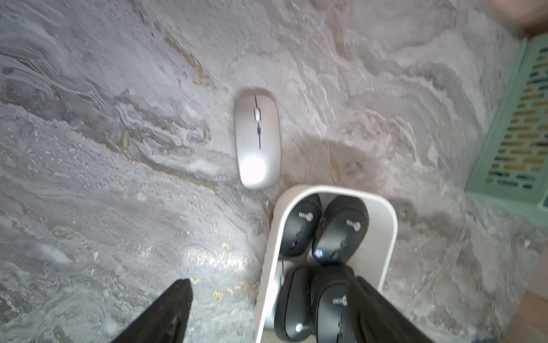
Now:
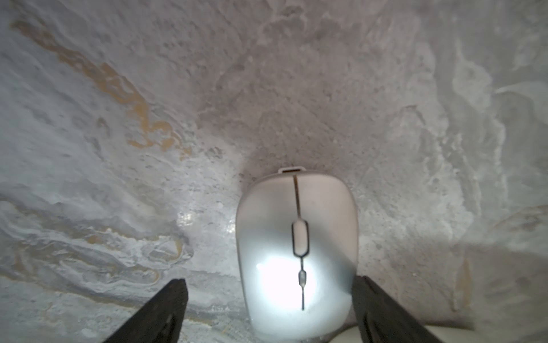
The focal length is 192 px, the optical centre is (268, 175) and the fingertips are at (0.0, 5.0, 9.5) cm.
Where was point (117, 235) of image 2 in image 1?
[176, 125]
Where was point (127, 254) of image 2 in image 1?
[178, 137]
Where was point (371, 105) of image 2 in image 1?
[279, 76]
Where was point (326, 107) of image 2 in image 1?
[265, 76]
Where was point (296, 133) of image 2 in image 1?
[255, 84]
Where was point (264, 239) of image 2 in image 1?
[244, 113]
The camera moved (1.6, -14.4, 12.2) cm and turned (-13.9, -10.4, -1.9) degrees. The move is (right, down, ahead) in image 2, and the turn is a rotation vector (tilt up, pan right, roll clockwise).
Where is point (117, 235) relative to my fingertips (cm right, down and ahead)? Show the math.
In image 1: (176, 125)
Lens distortion: small
With the camera's turn undone = (176, 125) rotated by (13.9, 10.4, 1.9) degrees = (212, 74)
Shift in y = 74 - 235 = -161 px
Pixels from centre = 74 - 175 = -101 px
Depth = (focal length · move down - pixels from centre · move ahead) / shift = (192 · (-14.4) - (-101) · 12.2) / (-161) = (-2764.8 - (-1232.2)) / (-161) = -1532.6 / (-161) = 9.5 cm
Right of the camera ≈ -7.5 cm
Down from the camera ≈ 2.8 cm
Offset = (right, down, depth) - fingertips = (-7.5, 2.8, 9.5) - (0.0, 5.0, 9.5) = (-7.5, -2.2, 0.0) cm
Is that point where the fingertips would close? no
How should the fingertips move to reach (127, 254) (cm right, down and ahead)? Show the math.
In image 1: (178, 137)
Lens distortion: small
With the camera's turn undone = (178, 137) rotated by (13.9, 10.4, 1.9) degrees = (214, 87)
Shift in y = 87 - 254 = -167 px
Pixels from centre = 87 - 175 = -88 px
Depth = (focal length · move down - pixels from centre · move ahead) / shift = (192 · (-14.4) - (-88) · 12.2) / (-167) = (-2764.8 - (-1073.6)) / (-167) = -1691.2 / (-167) = 10.1 cm
Right of the camera ≈ -7.5 cm
Down from the camera ≈ 3.9 cm
Offset = (right, down, depth) - fingertips = (-7.5, 3.9, 10.1) - (0.0, 5.0, 9.5) = (-7.5, -1.1, 0.6) cm
Is that point where the fingertips would close? no
